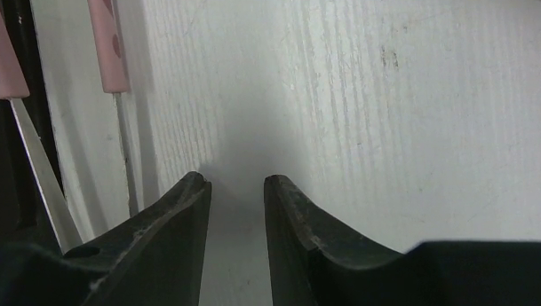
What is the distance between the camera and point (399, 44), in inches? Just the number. 5.9
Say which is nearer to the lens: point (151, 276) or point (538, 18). point (151, 276)
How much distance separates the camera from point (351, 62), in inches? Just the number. 5.9
